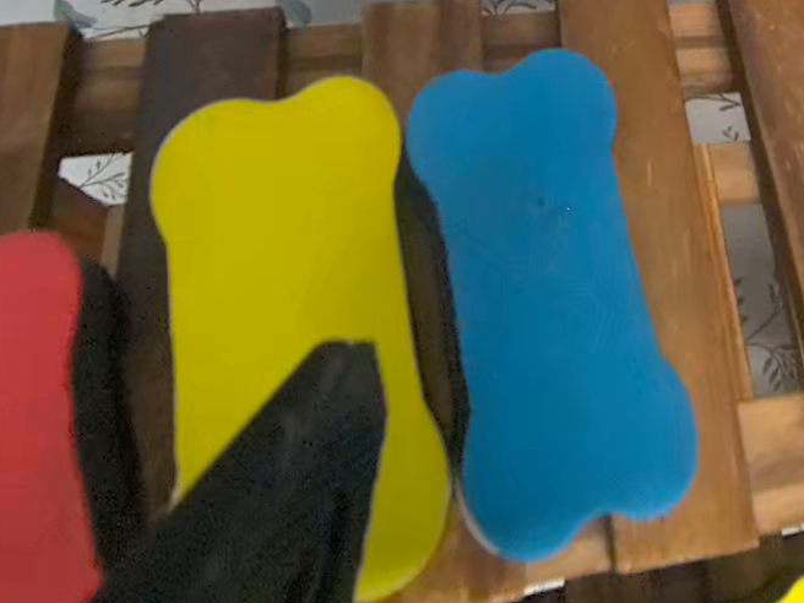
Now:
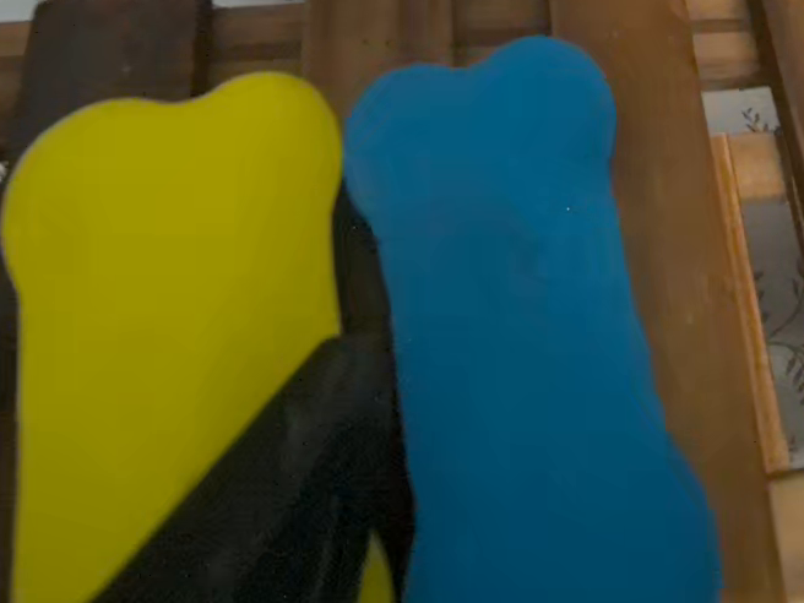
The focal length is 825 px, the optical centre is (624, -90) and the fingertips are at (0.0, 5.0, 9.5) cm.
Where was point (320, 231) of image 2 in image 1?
[386, 200]
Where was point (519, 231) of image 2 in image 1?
[542, 199]
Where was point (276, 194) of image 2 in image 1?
[353, 173]
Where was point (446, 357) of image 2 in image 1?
[488, 293]
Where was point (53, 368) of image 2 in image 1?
[193, 299]
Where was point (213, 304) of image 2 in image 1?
[314, 247]
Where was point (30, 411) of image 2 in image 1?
[178, 331]
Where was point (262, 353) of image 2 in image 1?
[347, 291]
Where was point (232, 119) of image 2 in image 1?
[317, 115]
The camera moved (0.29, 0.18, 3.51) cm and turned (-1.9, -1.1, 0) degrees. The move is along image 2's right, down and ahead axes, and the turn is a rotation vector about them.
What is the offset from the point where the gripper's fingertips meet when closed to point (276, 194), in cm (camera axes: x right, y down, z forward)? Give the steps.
Match in image 1: (353, 173)
Lens distortion: small
Without the rotation = (353, 173) rotated by (1.9, 1.1, 0) degrees = (373, 142)
Disparity in x = 373 − 276 = 97 px
Pixels from centre = 373 − 624 = -251 px
Depth = (focal length × move right − pixels from centre × move ahead) / disparity = (825 × 0.29 − (-251) × 3.51) / 97 = (239.25 − (-881.01)) / 97 = 1120.26 / 97 = 11.5 cm
Right of the camera ≈ -4.9 cm
Down from the camera ≈ 3.7 cm
From the fingertips = (right, down, depth) − fingertips = (-4.9, 3.7, 11.5) − (0.0, 5.0, 9.5) = (-4.9, -1.3, 2.0) cm
Between the fingers? no
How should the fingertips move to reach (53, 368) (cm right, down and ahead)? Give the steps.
Match in image 1: (193, 299)
Lens distortion: small
Without the rotation = (193, 299) rotated by (1.9, 1.1, 0) degrees = (219, 263)
Disparity in x = 219 − 53 = 166 px
Pixels from centre = 219 − 624 = -405 px
Depth = (focal length × move right − pixels from centre × move ahead) / disparity = (825 × 0.29 − (-405) × 3.51) / 166 = (239.25 − (-1421.55)) / 166 = 1660.8 / 166 = 10.0 cm
Right of the camera ≈ -6.9 cm
Down from the camera ≈ 5.2 cm
From the fingertips = (right, down, depth) − fingertips = (-6.9, 5.2, 10.0) − (0.0, 5.0, 9.5) = (-6.9, 0.2, 0.5) cm
Between the fingers? no
